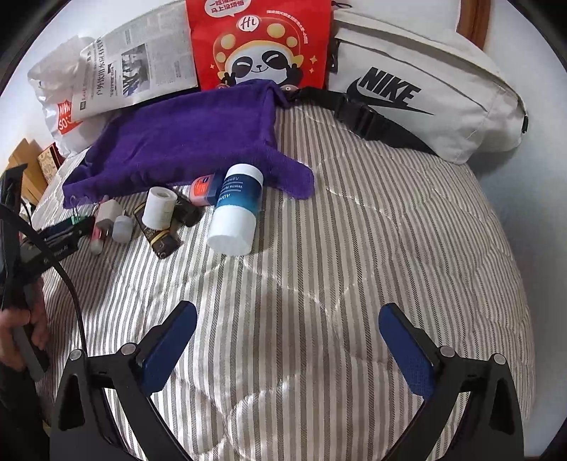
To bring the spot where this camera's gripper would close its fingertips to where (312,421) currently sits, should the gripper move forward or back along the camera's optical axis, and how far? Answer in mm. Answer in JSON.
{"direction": "back", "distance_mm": 19}

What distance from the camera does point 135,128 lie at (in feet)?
0.973

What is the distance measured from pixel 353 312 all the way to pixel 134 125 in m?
0.463

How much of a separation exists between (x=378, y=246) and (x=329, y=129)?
0.193 m

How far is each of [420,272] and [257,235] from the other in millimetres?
148

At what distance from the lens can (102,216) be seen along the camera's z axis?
0.173m

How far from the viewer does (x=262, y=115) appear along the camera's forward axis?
0.243 metres

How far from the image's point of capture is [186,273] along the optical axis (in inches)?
6.60

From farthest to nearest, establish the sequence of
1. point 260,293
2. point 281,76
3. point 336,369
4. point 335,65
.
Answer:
1. point 281,76
2. point 335,65
3. point 260,293
4. point 336,369

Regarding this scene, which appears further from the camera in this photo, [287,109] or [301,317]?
[287,109]

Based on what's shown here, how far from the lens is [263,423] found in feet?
0.356

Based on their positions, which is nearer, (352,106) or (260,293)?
(260,293)

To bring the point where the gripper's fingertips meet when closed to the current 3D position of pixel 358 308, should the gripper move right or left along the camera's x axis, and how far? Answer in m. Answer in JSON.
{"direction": "right", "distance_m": 0.051}

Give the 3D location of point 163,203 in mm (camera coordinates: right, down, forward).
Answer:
(-107, -33, 166)

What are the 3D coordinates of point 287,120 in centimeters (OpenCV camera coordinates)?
(0.0, -17.7, 28.8)

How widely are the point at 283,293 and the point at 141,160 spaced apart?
0.274 m

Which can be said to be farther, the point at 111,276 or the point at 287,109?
the point at 287,109

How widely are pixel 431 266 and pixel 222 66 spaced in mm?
411

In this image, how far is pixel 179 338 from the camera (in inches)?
3.26

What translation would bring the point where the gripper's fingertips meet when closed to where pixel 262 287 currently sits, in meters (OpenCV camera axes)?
(-0.020, -0.001, 0.032)

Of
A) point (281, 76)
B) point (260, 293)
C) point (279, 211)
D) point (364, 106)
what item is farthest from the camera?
point (281, 76)

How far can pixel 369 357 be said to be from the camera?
0.435 ft

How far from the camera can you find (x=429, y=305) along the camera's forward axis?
0.150 metres

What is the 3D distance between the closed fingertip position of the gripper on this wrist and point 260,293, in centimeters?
3.7

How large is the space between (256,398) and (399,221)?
0.197m

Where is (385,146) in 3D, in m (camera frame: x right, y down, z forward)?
(0.135, -0.131, 0.262)

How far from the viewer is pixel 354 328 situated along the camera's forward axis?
0.144 m
